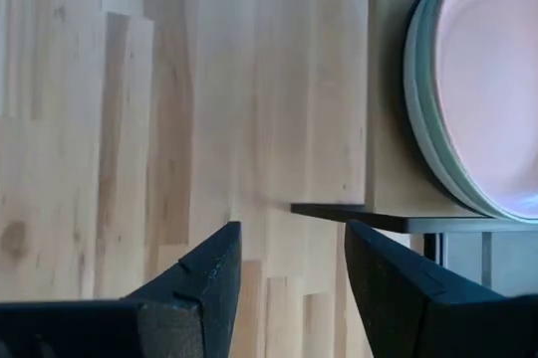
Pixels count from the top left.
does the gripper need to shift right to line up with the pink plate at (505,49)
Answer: yes
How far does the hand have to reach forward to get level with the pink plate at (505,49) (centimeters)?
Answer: 16.6 centimetres
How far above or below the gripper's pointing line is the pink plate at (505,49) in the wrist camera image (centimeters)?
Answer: up: 6.3 centimetres
